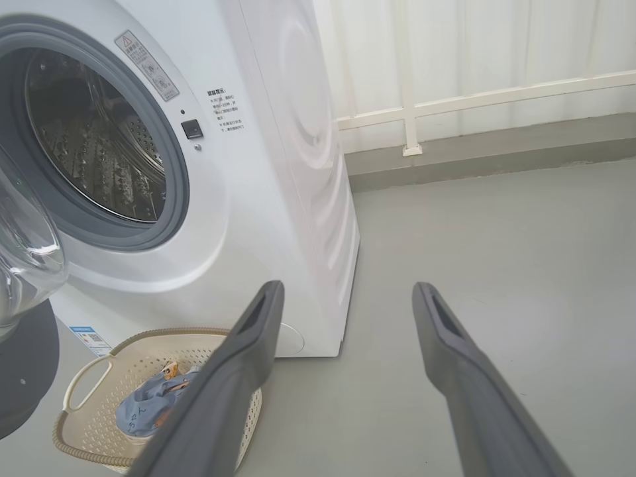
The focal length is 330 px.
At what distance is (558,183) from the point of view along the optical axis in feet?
3.259

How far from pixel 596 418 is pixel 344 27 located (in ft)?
4.391

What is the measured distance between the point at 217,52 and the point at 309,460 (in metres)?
0.576

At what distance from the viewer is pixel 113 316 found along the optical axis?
675 millimetres

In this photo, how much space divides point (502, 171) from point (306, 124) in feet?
2.868

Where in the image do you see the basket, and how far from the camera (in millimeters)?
(94, 403), 564 millimeters

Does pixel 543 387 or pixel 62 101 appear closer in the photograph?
pixel 543 387

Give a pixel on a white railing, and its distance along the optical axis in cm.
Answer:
(510, 93), 113.9 cm

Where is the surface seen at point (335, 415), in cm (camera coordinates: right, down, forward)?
(3.0, 31.1, 55.0)

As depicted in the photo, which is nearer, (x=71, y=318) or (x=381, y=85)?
(x=71, y=318)

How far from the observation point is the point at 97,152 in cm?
73.0

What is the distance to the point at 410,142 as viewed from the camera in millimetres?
1286

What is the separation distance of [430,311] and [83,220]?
679mm

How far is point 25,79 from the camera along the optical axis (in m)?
0.540

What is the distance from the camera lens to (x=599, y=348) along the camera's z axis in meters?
0.517

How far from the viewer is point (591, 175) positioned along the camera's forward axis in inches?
38.60

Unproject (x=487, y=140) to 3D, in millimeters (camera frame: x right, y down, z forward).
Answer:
(654, -382, 1248)

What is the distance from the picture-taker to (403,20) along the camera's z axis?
109.4 centimetres

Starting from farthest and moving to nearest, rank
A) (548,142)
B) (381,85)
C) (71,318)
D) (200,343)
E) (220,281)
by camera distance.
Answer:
1. (381,85)
2. (548,142)
3. (71,318)
4. (200,343)
5. (220,281)
